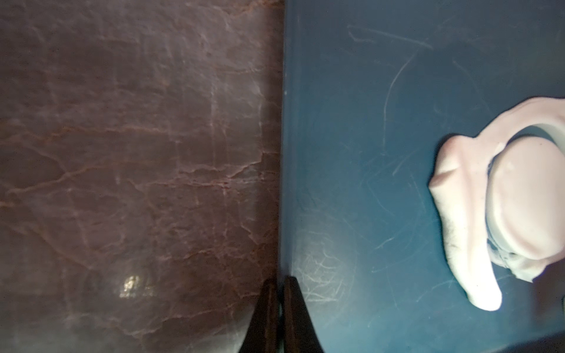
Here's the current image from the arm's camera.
how far from the soft white irregular dough at pixel 465,155 are the gripper tips right now
Answer:
The separation between the fingertips and the soft white irregular dough at pixel 465,155 measures 121 mm.
